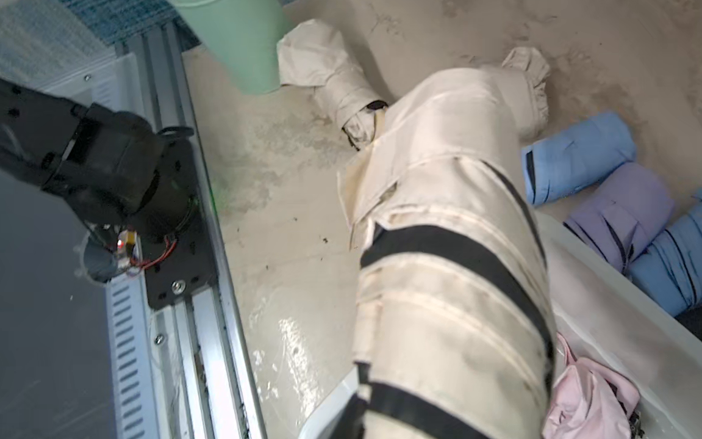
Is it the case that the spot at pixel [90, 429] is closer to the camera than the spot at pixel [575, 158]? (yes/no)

No

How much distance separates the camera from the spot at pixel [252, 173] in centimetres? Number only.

53.2

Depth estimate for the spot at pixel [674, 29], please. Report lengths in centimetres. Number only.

43.1

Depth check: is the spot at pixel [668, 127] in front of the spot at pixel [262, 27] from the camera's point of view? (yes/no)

Yes

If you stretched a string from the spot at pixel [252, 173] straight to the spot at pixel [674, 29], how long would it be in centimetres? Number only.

55.3

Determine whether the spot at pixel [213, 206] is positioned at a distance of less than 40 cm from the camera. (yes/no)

No

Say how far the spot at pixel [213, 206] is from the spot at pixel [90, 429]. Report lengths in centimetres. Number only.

22.6

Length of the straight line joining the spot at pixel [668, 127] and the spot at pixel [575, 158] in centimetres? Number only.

13.5

